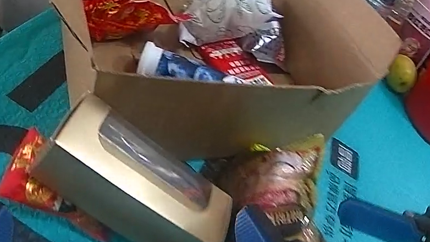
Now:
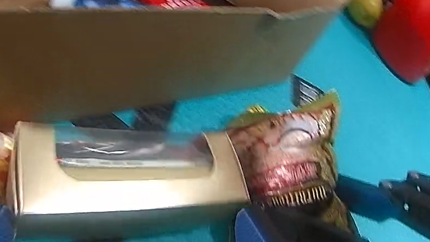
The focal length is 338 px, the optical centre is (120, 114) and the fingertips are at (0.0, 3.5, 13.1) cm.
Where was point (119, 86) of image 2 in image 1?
[194, 141]
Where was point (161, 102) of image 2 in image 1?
[224, 155]
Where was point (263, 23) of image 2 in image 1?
[313, 97]
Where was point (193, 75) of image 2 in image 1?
[252, 135]
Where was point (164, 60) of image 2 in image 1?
[234, 123]
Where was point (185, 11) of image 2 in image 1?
[252, 83]
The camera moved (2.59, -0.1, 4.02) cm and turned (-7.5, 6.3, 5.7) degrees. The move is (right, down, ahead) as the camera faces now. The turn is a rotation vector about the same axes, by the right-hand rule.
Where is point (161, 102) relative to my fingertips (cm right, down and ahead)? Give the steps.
In image 1: (224, 155)
Lens distortion: too large to triangulate
Depth by eye ≈ 21.1 cm
Right of the camera = (x − centre x) × depth / focal length = (161 − 120) × 21.1 / 338 = 2.6 cm
Down from the camera = (y − centre y) × depth / focal length = (102 − 114) × 21.1 / 338 = -0.7 cm
From the fingertips = (right, down, depth) − fingertips = (2.6, -0.7, 21.1) − (0.0, 3.5, 13.1) = (2.6, -4.2, 8.0) cm
Between the fingers? no
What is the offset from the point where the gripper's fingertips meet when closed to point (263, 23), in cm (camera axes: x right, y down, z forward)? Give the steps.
In image 1: (313, 97)
Lens distortion: too large to triangulate
Depth by eye ≈ 16.0 cm
Right of the camera ≈ 7.4 cm
Down from the camera ≈ -4.7 cm
From the fingertips = (right, down, depth) − fingertips = (7.4, -4.7, 16.0) − (0.0, 3.5, 13.1) = (7.4, -8.2, 2.9) cm
Between the fingers? no
